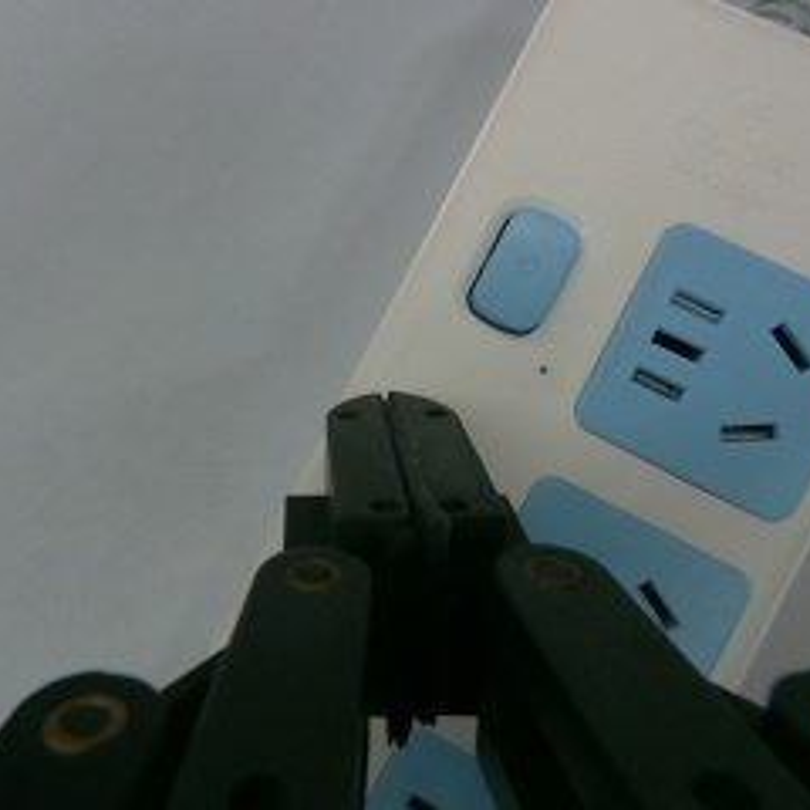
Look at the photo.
The maximum extent of the small blue button located at (528, 261) is roughly 1.8 cm.
The z-distance from the camera to the power strip located at (707, 224) is 10.7 cm.
A grasp on the small blue button located at (528, 261) requires a jaw opening of about 1.2 cm.
The estimated depth of the small blue button located at (528, 261) from the camera is 10.9 cm.
